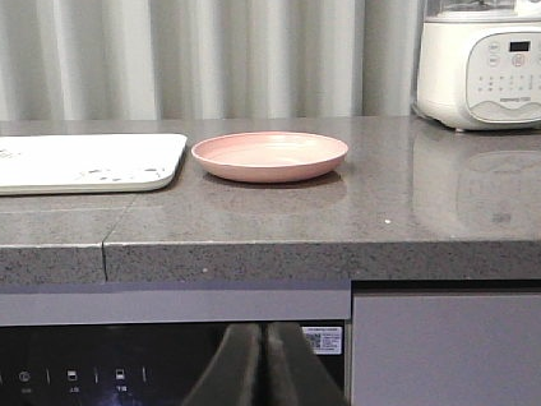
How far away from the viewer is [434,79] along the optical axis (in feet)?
3.360

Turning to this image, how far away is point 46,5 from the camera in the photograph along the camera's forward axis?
115.5cm

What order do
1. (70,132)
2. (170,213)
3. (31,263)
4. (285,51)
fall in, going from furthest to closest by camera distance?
(285,51) → (70,132) → (170,213) → (31,263)

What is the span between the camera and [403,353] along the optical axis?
0.615 m

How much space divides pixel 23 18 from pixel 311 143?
64.4cm

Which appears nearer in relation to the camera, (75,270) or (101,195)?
(75,270)

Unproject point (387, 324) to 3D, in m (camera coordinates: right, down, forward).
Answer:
(0.112, 0.117, 0.606)

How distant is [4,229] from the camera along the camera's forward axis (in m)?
0.614

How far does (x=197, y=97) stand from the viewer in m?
1.197

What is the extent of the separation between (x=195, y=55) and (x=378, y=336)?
2.398 ft

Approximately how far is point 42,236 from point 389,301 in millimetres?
332

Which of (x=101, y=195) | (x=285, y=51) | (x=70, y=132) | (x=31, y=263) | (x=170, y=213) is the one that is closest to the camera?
(x=31, y=263)

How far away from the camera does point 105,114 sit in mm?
1214

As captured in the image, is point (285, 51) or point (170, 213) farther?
point (285, 51)

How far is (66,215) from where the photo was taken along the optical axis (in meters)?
0.652

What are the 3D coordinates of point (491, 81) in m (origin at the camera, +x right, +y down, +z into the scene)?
(0.327, -0.180, 0.947)

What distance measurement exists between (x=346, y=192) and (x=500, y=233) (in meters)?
0.184

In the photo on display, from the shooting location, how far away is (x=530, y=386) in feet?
2.049

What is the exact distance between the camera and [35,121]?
118.2 centimetres

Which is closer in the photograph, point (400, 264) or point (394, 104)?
point (400, 264)

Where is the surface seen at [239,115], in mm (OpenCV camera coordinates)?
(-59, -166, 1208)

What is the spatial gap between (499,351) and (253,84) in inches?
28.69

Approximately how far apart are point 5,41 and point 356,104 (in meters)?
0.653
